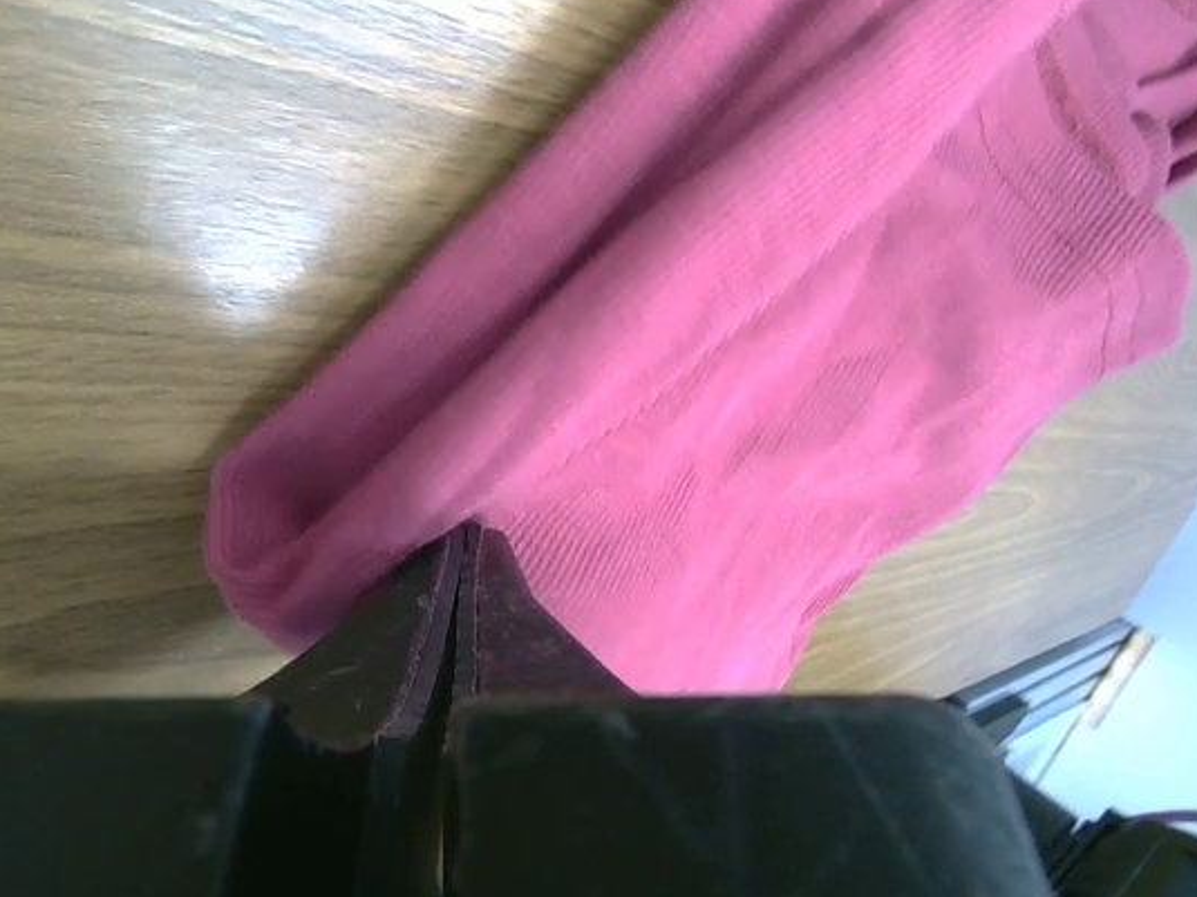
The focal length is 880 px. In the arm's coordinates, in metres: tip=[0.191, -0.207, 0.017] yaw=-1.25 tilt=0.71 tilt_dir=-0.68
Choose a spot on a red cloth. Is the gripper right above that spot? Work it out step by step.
Red cloth: at (786, 327)
Spot straight below the gripper: (435, 517)
Gap right in the picture ≈ 0.078 m
Gap up in the picture ≈ 0.022 m
Picture right, in the arm's axes = (cos(yaw), sin(yaw)) = (cos(-1.25), sin(-1.25)) = (0.315, -0.949)
Picture up, in the arm's axes = (-sin(yaw), cos(yaw)) = (0.949, 0.315)
Move = gap right × picture right + gap up × picture up = 0.078 × (0.315, -0.949) + 0.022 × (0.949, 0.315) = (0.045, -0.067) m
New position = tip + move = (0.191, -0.207) + (0.045, -0.067) = (0.236, -0.274) m
Distance to move = √(0.045² + (-0.067)²) = 0.081 m
Lined up (within 0.02 m)? 0.081 ≥ 0.02, so no
